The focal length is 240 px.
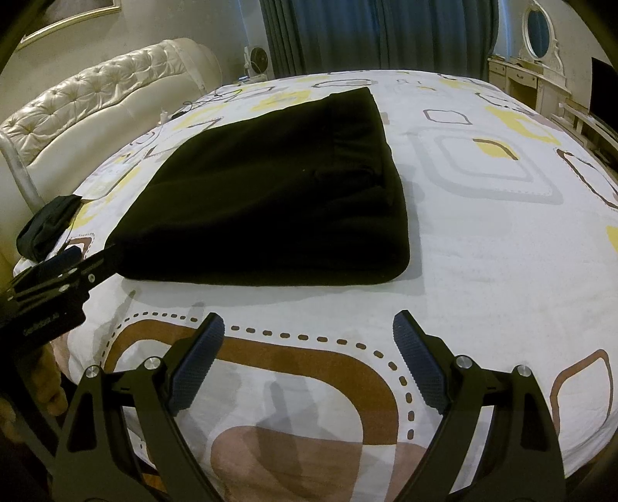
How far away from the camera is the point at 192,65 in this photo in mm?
1105

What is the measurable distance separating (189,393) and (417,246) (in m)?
0.190

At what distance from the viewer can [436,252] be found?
0.180 m

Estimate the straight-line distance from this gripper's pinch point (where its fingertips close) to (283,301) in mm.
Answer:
49

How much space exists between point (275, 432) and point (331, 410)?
1.40 inches

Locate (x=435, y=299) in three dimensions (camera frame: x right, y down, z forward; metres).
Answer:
(0.091, 0.036, 0.152)

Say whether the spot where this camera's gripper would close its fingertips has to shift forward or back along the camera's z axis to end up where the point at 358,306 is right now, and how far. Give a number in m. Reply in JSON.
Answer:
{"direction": "forward", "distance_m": 0.032}

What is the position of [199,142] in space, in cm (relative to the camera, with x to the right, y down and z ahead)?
(-14.2, -13.8, 26.1)

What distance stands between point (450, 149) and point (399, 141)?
0.083 m

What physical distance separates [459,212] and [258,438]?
0.257m

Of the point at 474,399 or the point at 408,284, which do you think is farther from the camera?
the point at 408,284

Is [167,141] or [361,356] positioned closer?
[361,356]

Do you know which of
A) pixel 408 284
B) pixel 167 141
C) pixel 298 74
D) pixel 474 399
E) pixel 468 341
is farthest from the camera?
pixel 298 74

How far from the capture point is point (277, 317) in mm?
165

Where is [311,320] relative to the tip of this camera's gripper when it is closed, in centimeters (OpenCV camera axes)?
(0.0, 1.2, 3.0)

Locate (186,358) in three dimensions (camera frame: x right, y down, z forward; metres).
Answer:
(-0.046, 0.040, 0.073)

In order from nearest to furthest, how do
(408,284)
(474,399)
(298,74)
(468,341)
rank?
1. (474,399)
2. (468,341)
3. (408,284)
4. (298,74)

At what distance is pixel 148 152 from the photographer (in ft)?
2.038

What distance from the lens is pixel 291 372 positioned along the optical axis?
0.135 meters

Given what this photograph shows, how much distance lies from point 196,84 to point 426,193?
1645mm

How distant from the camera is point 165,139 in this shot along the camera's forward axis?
2.215ft

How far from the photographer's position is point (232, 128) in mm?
254

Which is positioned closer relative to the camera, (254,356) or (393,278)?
(254,356)

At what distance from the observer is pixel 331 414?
0.113 meters

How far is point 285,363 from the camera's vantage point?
14.0cm

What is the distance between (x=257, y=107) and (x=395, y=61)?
249.9 centimetres

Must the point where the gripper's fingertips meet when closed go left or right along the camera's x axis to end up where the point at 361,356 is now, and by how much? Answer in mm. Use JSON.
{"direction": "right", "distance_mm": 31}
